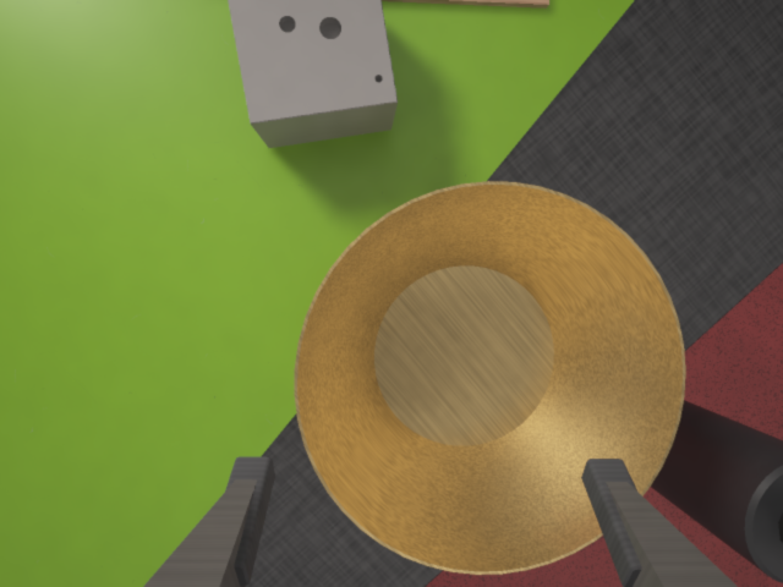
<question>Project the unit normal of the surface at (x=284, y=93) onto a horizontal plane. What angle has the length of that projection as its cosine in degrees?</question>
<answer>90</answer>
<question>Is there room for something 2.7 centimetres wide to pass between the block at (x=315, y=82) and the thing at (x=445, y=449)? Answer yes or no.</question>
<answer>Yes</answer>
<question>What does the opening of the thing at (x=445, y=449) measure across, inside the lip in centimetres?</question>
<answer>20.0</answer>
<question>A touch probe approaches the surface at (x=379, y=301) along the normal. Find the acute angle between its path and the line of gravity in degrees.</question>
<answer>56</answer>
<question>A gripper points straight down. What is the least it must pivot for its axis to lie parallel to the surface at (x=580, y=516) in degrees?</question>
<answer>26</answer>
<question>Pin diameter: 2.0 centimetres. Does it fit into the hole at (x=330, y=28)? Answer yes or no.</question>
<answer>No</answer>
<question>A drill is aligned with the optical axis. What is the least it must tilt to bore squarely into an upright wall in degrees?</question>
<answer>85</answer>
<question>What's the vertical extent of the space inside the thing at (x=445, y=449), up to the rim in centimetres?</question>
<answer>7.0</answer>
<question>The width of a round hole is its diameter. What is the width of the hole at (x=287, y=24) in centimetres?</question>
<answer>0.9</answer>
